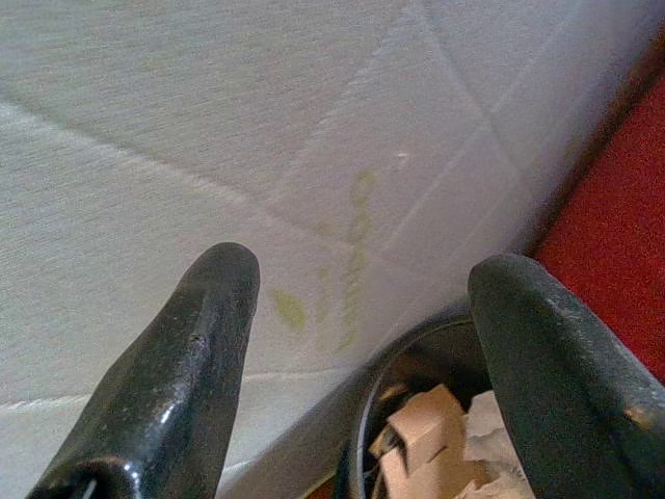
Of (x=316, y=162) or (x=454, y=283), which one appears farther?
(x=454, y=283)

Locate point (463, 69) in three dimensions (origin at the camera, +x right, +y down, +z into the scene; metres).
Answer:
(0.062, -0.087, 0.199)

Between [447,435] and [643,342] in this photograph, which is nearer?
[643,342]

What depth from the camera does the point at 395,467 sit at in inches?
14.93

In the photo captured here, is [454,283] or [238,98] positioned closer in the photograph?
[238,98]

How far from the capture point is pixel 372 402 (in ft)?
1.145

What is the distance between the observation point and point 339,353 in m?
0.333

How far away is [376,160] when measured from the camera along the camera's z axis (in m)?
0.203

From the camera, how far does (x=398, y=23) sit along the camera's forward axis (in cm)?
15.7

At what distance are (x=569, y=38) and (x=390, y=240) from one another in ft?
0.519

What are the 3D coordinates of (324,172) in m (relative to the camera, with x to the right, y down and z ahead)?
(-0.004, -0.035, 0.186)

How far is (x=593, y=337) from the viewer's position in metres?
0.065

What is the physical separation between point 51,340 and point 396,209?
0.579ft

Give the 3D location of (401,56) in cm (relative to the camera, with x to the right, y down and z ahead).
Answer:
(2.8, -7.9, 16.9)

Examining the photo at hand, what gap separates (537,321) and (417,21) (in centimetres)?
13.5

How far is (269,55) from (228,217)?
6.4 centimetres

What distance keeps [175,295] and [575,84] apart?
31.3cm

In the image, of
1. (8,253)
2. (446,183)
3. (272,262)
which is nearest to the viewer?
(8,253)

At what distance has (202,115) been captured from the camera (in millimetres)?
133

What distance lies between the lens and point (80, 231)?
0.437 ft

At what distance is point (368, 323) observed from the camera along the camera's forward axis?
12.91 inches

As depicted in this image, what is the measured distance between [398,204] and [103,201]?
0.156 meters

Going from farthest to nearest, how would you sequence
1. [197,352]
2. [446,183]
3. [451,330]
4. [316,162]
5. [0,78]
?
1. [451,330]
2. [446,183]
3. [316,162]
4. [0,78]
5. [197,352]
